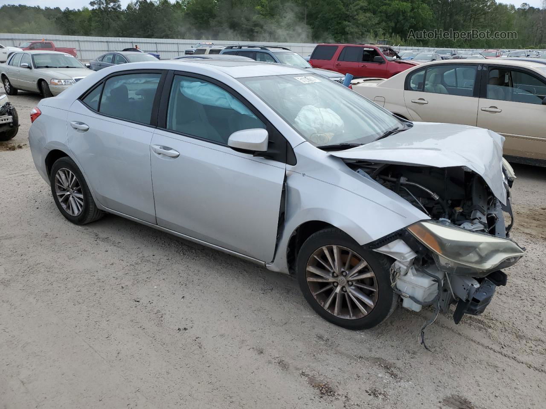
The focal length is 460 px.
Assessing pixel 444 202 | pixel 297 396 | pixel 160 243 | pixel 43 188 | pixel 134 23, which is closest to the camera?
pixel 297 396

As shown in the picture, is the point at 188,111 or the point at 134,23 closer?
the point at 188,111

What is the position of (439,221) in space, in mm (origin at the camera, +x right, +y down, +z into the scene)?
(1044, 108, 2877)

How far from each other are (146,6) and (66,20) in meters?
17.7

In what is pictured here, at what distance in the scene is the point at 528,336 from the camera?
310cm

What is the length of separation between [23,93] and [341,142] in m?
16.8

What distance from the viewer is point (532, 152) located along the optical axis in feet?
21.1

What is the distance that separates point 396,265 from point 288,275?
1125 millimetres

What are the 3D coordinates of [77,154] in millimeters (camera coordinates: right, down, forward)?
(-1864, -483, 4395)

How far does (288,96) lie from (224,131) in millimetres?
579

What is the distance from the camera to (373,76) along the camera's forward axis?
1692 centimetres

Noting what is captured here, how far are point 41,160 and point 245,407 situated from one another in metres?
3.67

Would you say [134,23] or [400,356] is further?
[134,23]

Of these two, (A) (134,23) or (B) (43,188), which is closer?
(B) (43,188)

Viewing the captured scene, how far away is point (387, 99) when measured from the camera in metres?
7.71

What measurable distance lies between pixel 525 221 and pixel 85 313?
15.0ft

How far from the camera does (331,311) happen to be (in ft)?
10.5

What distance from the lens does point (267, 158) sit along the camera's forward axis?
3.22m

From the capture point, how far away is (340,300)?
10.3 feet

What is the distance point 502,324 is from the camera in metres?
3.23

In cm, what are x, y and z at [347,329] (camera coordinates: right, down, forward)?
(51, 85, 313)

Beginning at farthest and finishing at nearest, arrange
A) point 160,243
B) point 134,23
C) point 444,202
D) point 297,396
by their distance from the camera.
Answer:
1. point 134,23
2. point 160,243
3. point 444,202
4. point 297,396

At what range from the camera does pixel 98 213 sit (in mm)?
4723
